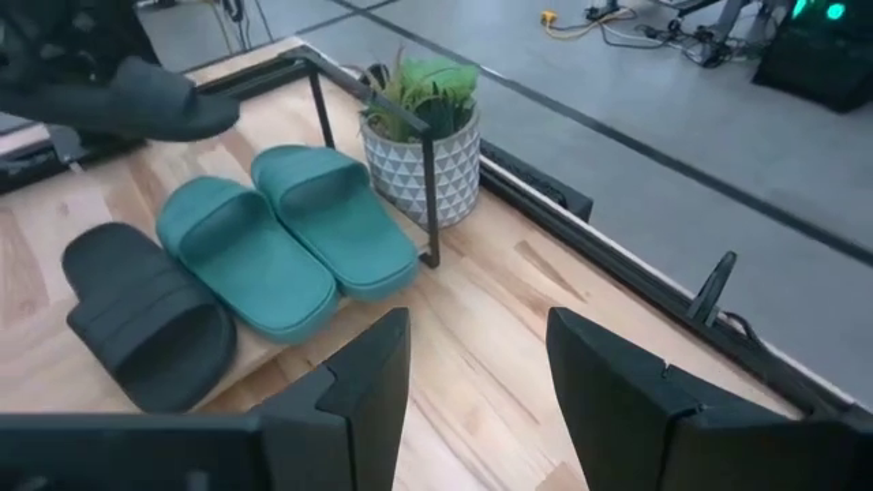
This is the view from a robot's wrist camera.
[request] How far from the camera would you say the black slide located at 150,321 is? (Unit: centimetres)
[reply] ~35.1 cm
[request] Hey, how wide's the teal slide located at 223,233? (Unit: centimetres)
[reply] ~8.8 cm
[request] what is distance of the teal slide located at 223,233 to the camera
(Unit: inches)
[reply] ~16.8 in
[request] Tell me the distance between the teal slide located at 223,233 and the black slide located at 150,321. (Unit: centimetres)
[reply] ~10.7 cm
